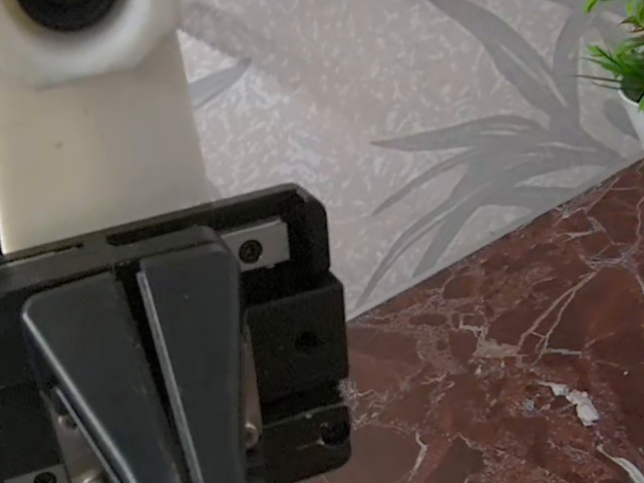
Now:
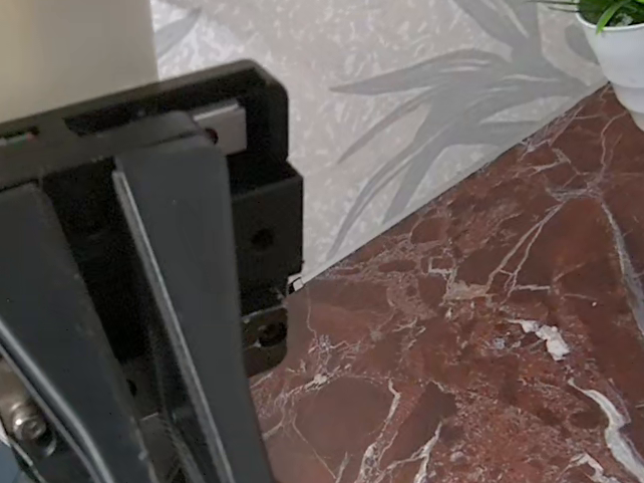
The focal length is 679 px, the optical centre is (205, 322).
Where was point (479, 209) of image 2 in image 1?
[512, 270]
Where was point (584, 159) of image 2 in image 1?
[619, 229]
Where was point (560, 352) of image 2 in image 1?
[590, 418]
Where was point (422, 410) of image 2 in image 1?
[449, 464]
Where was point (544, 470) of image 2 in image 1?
out of view
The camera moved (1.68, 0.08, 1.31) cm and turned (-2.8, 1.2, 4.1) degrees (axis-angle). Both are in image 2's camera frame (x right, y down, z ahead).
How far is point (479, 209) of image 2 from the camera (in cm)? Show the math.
Match in image 1: (512, 270)
Lens distortion: small, but non-square pixels can throw off triangulation
Depth ≈ 59.5 cm
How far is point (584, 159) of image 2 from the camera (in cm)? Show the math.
Match in image 1: (619, 229)
Lens distortion: small, but non-square pixels can throw off triangulation
Depth ≈ 55.8 cm
